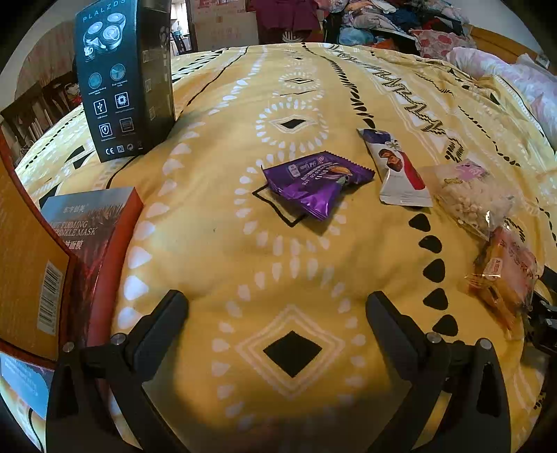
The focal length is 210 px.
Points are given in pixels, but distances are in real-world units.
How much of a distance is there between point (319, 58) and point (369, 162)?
0.539 metres

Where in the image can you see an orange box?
(27, 272)

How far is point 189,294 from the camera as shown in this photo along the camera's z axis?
0.096m

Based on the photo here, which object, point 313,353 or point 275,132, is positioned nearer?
point 313,353

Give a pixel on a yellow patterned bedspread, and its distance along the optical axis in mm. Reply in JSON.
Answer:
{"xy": [216, 216], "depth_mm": 123}

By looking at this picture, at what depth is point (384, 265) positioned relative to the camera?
4.14 inches

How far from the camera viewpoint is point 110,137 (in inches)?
5.98

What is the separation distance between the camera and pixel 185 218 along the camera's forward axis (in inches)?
4.80

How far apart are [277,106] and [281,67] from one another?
252 mm

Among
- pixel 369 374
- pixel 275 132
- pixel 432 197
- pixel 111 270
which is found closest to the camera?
pixel 369 374

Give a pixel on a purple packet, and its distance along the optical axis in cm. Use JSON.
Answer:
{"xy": [312, 184], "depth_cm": 13.0}

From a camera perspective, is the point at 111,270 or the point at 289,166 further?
the point at 289,166

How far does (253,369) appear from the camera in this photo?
0.076 m

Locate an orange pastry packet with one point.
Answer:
(505,275)

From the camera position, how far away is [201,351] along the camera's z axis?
0.080 m

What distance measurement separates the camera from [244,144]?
166 mm

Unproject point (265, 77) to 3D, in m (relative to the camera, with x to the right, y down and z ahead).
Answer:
(-0.021, -0.270, 0.304)

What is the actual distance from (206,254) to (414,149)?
0.727 ft

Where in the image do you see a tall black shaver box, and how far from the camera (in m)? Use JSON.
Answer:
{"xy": [125, 79], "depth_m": 0.116}

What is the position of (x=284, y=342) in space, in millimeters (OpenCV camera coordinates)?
(3, 48, 84)

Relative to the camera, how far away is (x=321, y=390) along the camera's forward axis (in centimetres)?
7.0

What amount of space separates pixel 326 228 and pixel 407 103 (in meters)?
0.337
